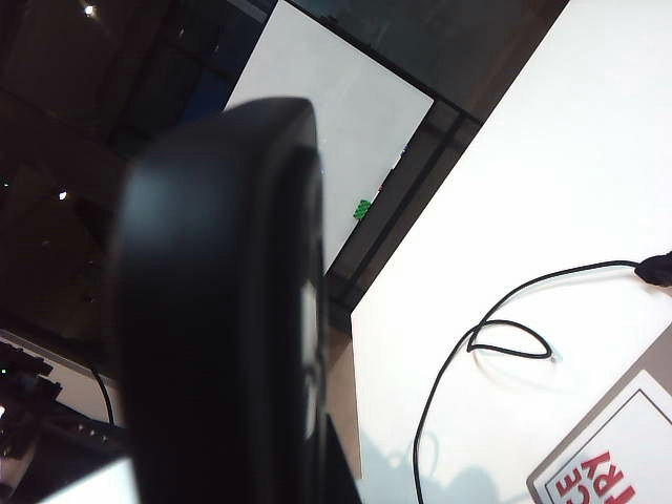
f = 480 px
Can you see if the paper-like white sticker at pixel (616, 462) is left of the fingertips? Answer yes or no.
No
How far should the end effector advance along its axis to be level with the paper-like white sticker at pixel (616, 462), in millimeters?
About 89 millimeters
